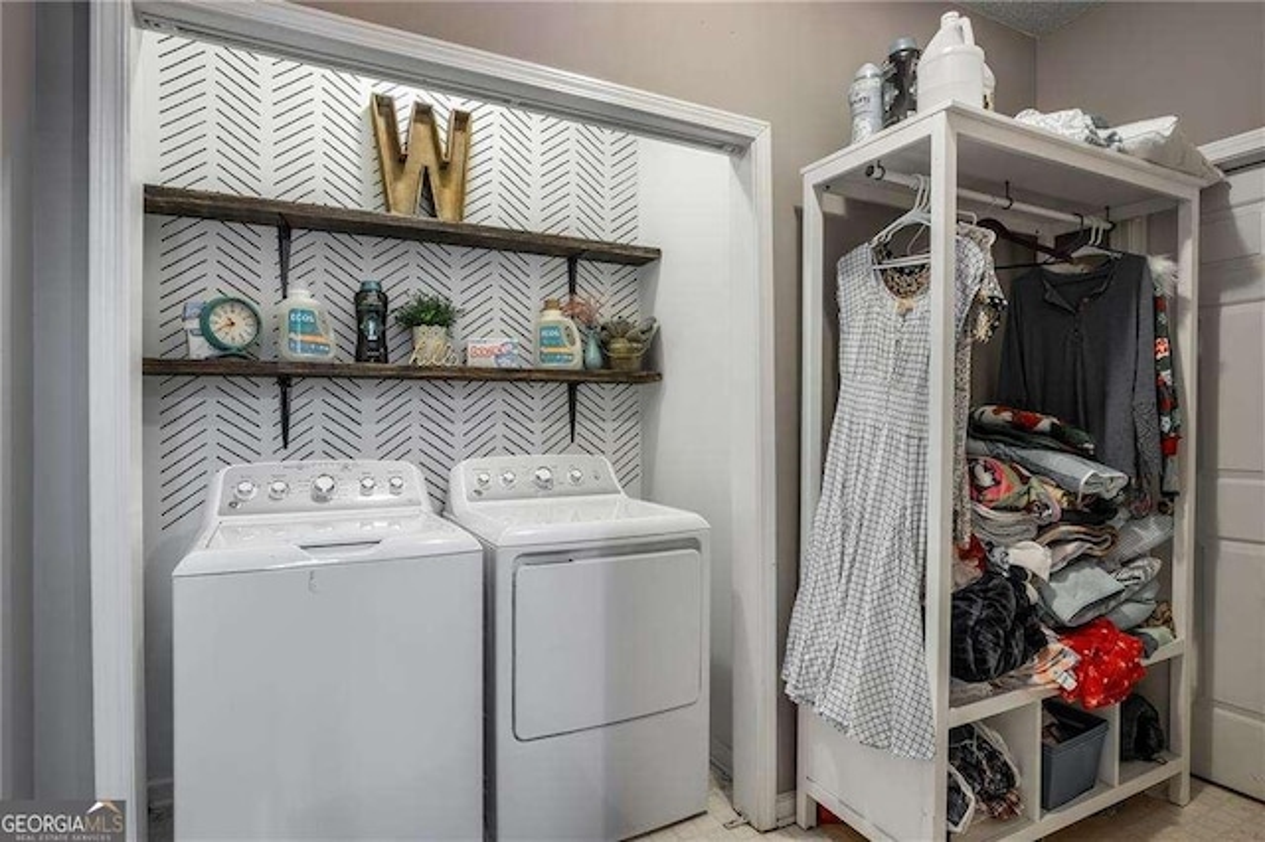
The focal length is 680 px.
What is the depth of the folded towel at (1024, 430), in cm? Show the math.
Edges: (969, 419), (1093, 444)
Real size ≈ 37.2 cm
Apparent size = √((1093 - 969)² + (444 - 419)²) = 126 px
Distance from the camera = focal length × real size / apparent size = 680 × 37.2 / 126 = 200.8 cm
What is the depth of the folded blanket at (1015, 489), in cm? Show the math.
Edges: (968, 477), (1061, 502)
Real size ≈ 25.8 cm
Apparent size = √((1061 - 968)² + (502 - 477)²) = 96 px
Distance from the camera = focal length × real size / apparent size = 680 × 25.8 / 96 = 182.8 cm
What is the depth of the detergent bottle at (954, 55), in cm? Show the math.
Edges: (954, 11), (954, 103)
Real size ≈ 22.1 cm
Apparent size = 103 - 11 = 92 px
Distance from the camera = focal length × real size / apparent size = 680 × 22.1 / 92 = 163.3 cm
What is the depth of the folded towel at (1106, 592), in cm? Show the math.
Edges: (1043, 612), (1160, 560)
Real size ≈ 34.9 cm
Apparent size = √((1160 - 1043)² + (612 - 560)²) = 128 px
Distance from the camera = focal length × real size / apparent size = 680 × 34.9 / 128 = 185.4 cm
